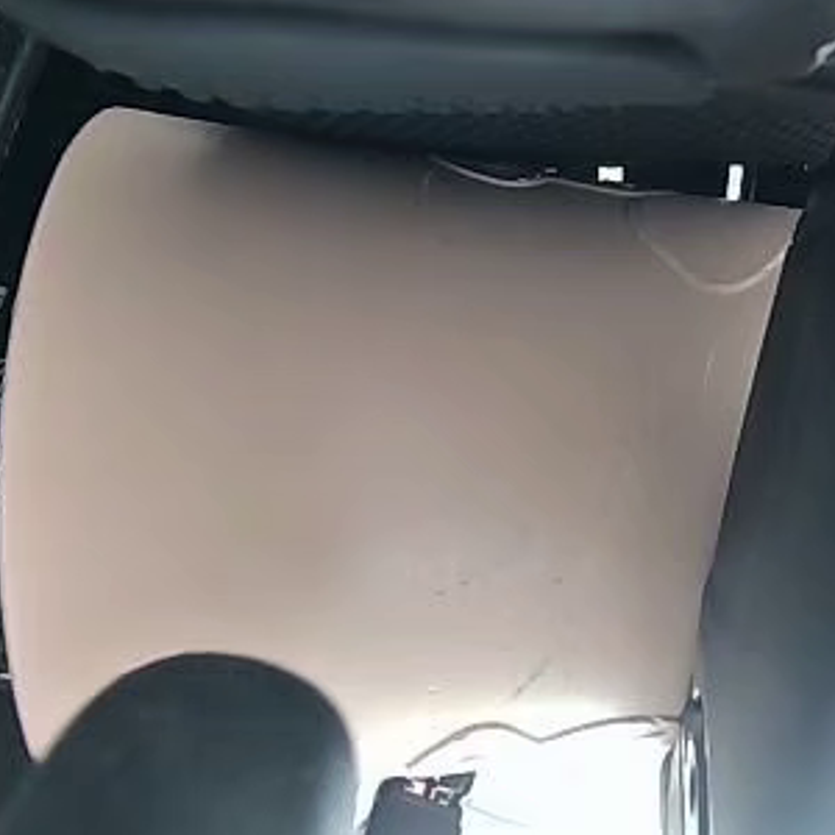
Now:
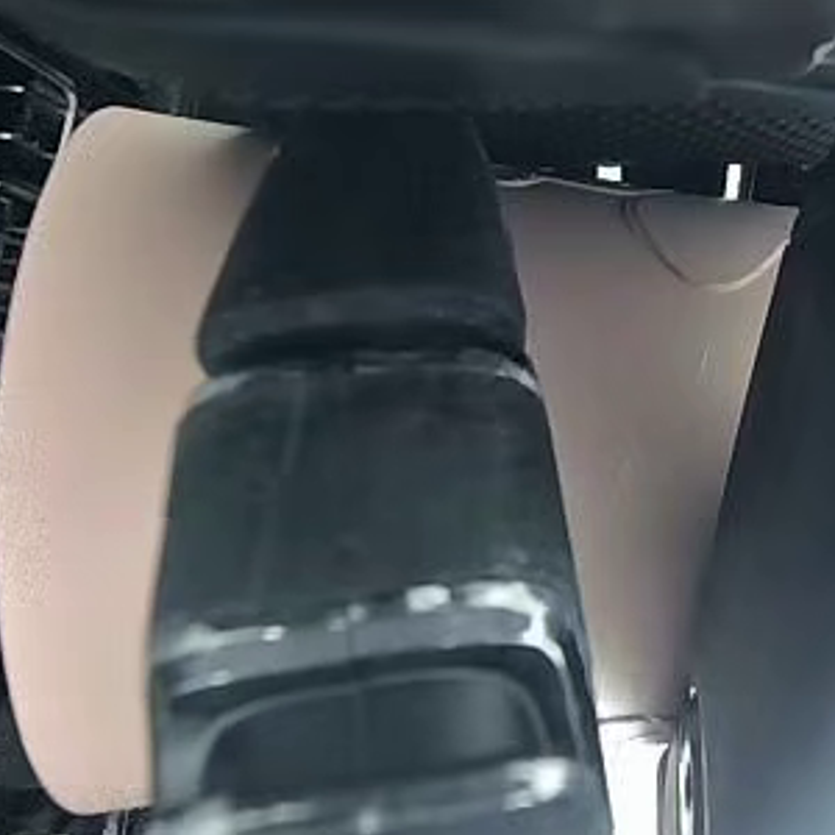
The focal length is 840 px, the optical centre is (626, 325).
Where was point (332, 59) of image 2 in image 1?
on the gripper
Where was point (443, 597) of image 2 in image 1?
moved
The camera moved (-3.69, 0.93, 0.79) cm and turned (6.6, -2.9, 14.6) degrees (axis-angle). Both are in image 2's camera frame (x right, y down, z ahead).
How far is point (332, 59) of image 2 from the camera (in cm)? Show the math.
Match in image 1: it moves with the camera, so can't triangulate
Estimated depth ~ 6.3 cm
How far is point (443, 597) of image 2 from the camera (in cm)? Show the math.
Match in image 1: it moved, so can't triangulate
Estimated depth ~ 5.5 cm
